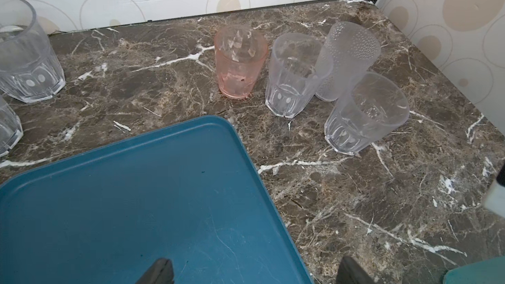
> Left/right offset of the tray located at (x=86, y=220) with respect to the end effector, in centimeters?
17.3 cm left
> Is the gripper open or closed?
It is open.
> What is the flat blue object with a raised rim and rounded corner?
It is a blue tray.
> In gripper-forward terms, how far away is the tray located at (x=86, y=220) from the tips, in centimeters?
approximately 12.4 cm
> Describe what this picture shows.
A blue tray lies on a brown marble-patterned surface with several clear cups and one pinkish cup around it, and the tips of a dark gripper show at the bottom edge.
